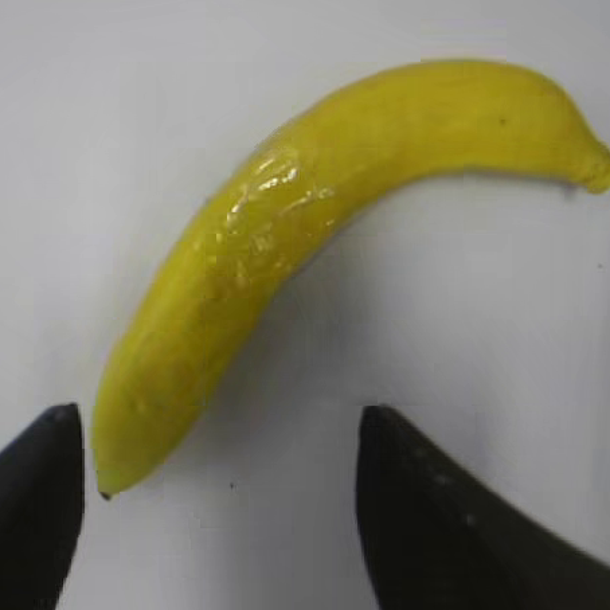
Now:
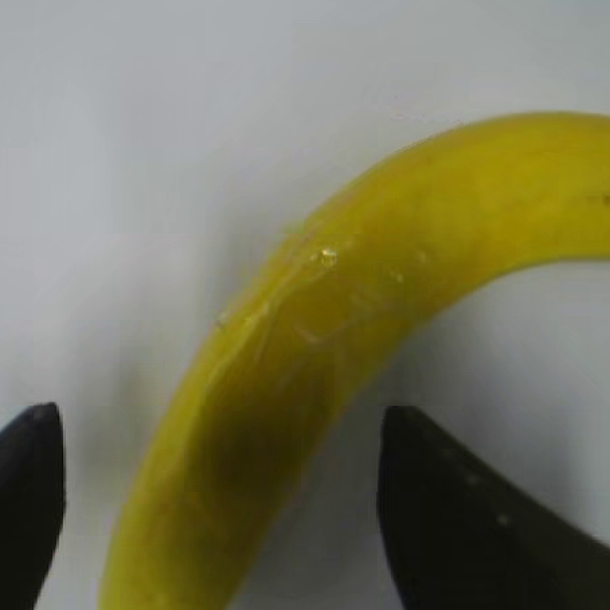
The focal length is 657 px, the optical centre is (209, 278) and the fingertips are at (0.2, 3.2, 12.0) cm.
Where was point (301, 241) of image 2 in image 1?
[265, 151]
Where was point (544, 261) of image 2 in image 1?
[453, 167]
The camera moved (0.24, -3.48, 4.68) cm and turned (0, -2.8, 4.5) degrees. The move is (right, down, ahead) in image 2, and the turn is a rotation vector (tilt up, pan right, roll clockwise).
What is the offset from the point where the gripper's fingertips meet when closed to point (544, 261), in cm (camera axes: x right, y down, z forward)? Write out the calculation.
Same point in image 1: (453, 167)
Lens distortion: small
With the camera's turn undone = (453, 167) rotated by (0, 2.8, -4.5) degrees = (480, 144)
Shift in y = 144 - 261 = -117 px
Pixels from centre = 144 - 278 = -134 px
Depth = (focal length * move down - pixels from centre * move ahead) / shift = (657 * (-3.48) - (-134) * 4.68) / (-117) = (-2286.36 - (-627.12)) / (-117) = -1659.24 / (-117) = 14.2 cm
Right of the camera = (x - centre x) * depth / focal length = (544 - 209) * 14.2 / 657 = 7.2 cm
Down from the camera = (y - centre y) * depth / focal length = (261 - 278) * 14.2 / 657 = -0.4 cm
Offset = (right, down, depth) - fingertips = (7.2, -0.4, 14.2) - (0.2, 3.2, 12.0) = (7.0, -3.6, 2.2) cm
Between the fingers? no
